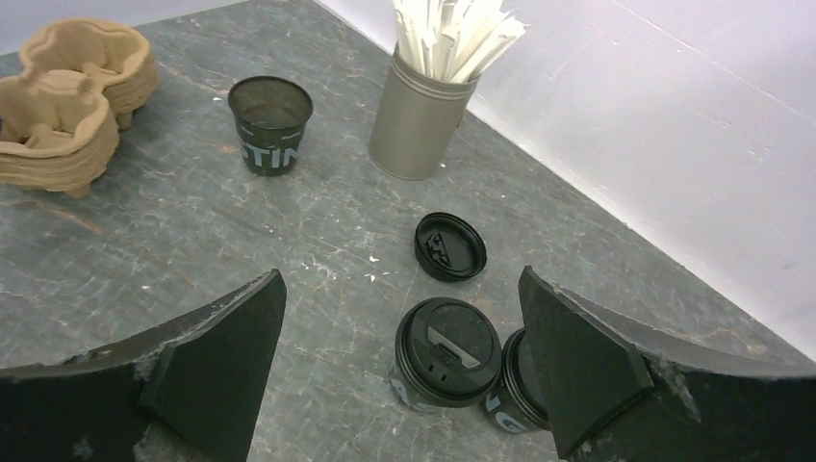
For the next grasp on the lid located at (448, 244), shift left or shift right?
right

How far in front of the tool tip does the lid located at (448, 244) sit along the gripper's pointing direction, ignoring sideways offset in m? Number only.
0.231

